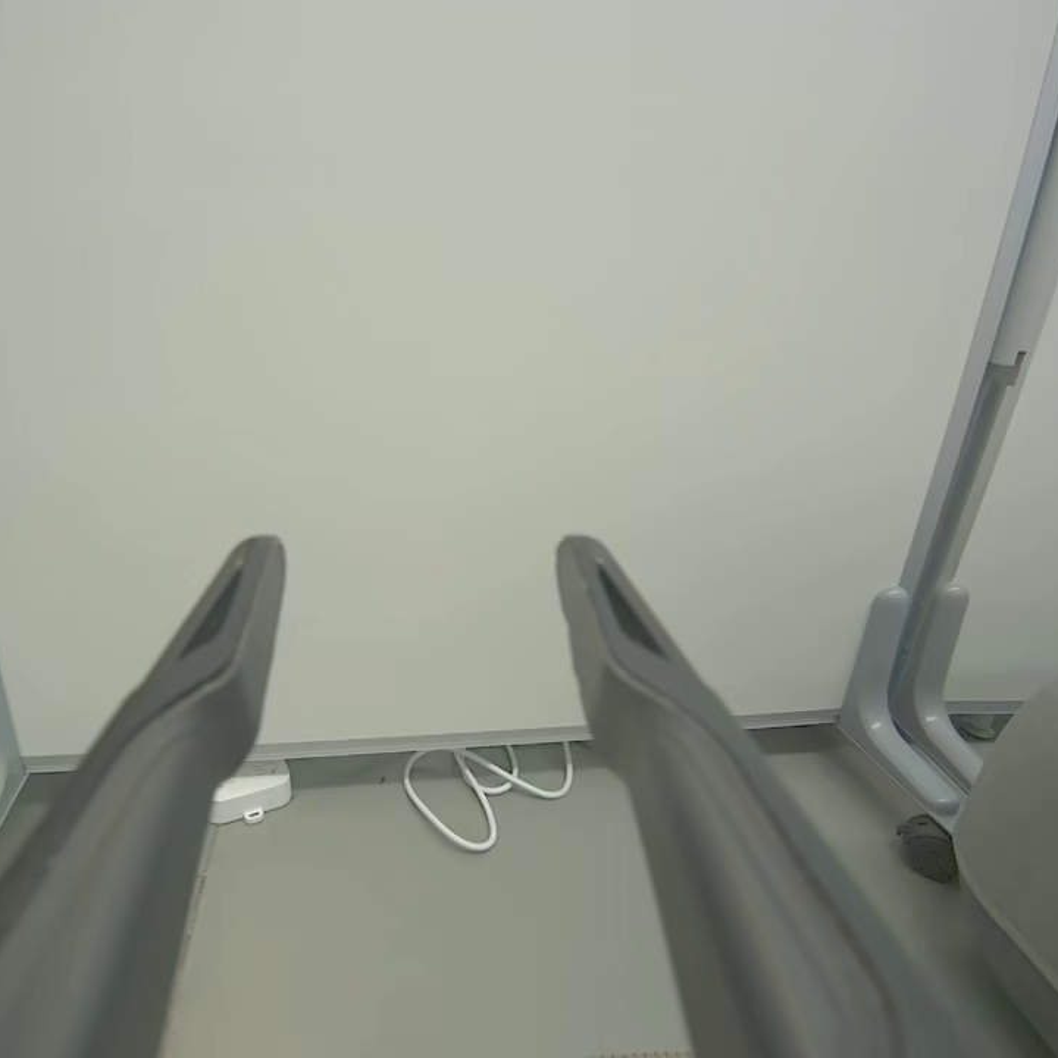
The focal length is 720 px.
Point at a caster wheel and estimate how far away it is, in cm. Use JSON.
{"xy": [922, 835], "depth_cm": 71.5}
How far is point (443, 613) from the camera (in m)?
0.726
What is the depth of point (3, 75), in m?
0.510
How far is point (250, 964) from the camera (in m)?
0.613
